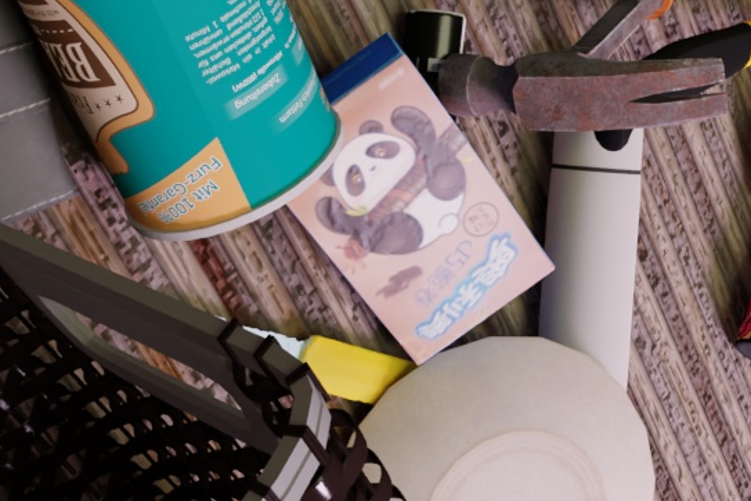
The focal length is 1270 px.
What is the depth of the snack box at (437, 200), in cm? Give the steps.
Edge pixels: (326, 77), (495, 313)
Actual size ≈ 14.3 cm
Apparent size = √((495 − 326)² + (313 − 77)²) = 290 px
Depth = focal length × actual size ÷ apparent size = 1270 × 14.3 ÷ 290 = 62.6 cm
